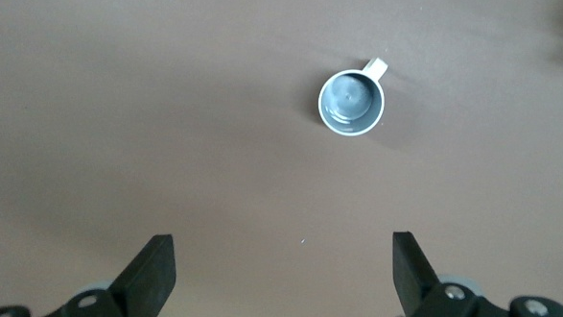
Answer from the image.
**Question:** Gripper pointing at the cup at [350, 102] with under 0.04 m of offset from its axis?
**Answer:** no

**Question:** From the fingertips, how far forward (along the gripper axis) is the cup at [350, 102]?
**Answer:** 39.4 cm

